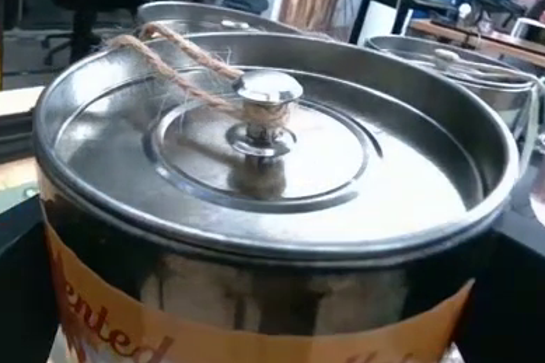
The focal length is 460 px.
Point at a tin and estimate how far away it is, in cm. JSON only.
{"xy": [261, 248], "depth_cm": 5.5}
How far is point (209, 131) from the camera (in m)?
0.090
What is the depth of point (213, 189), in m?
0.075
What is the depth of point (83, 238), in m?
0.065
